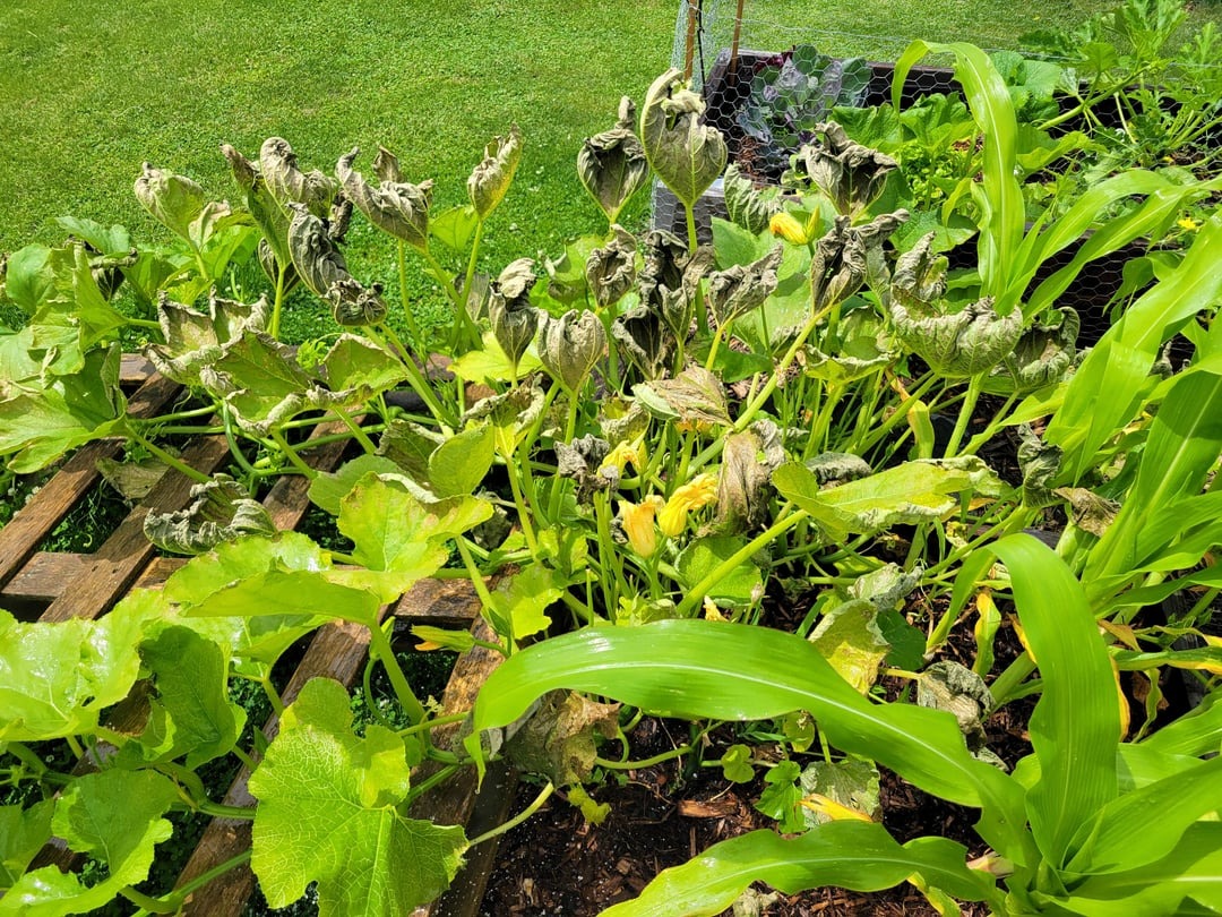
Let's figure out how wide the long green corn leaf at (753, 693) is.
Options: 0.6 feet | 0.3 feet
0.3 feet
the drooping leaf at (872, 495) vs the long green corn leaf at (753, 693), which is further away
Options: the long green corn leaf | the drooping leaf
the drooping leaf
how wide is the wood plank at (132, 539), more than 0.3 feet?
Options: No | Yes
No
Quick check: width of the green squash leaf at (194, 694)?
Options: 0.5 feet | 0.1 feet | 0.3 feet | 0.2 feet
0.5 feet
What's nearer the camera in this picture, the thick green stem at (739, 559) or the wood plank at (132, 539)?
Options: the wood plank | the thick green stem
the thick green stem
